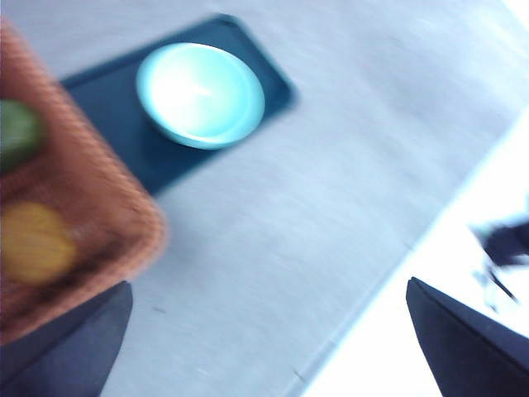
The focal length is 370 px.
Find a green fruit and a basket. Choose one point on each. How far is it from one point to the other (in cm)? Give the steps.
Green fruit: at (21, 141), depth ≈ 32.9 cm
Basket: at (76, 175), depth ≈ 35.8 cm
Difference across the image ≈ 4.4 cm
Depth difference = 35.8 − 32.9 = 2.9 cm
Total distance = √(difference across the image² + depth difference²) = √(4.4² + 2.9²) = 5.3 cm
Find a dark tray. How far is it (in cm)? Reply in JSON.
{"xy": [103, 90], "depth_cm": 42.6}
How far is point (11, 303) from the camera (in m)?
0.325
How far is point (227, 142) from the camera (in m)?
0.408
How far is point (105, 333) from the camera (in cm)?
10.5
